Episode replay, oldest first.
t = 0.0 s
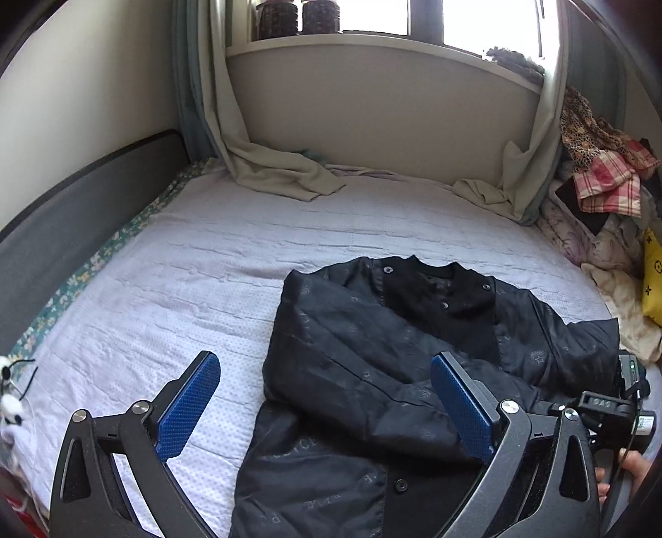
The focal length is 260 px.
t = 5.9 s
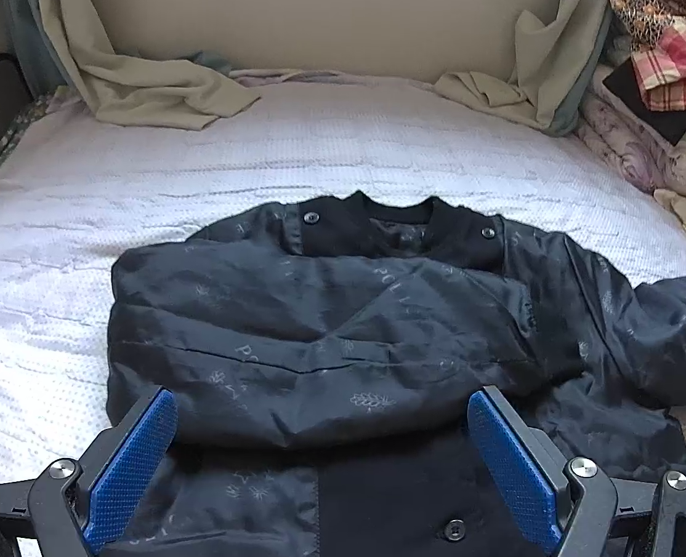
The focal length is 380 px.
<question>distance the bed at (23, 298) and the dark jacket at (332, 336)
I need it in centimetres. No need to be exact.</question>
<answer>36 cm</answer>
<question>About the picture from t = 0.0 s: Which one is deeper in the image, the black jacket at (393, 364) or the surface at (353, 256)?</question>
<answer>the surface at (353, 256)</answer>
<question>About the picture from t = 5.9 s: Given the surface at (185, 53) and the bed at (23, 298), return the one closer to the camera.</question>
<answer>the bed at (23, 298)</answer>
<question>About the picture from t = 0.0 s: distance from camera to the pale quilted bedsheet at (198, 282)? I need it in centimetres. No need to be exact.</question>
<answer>44 cm</answer>
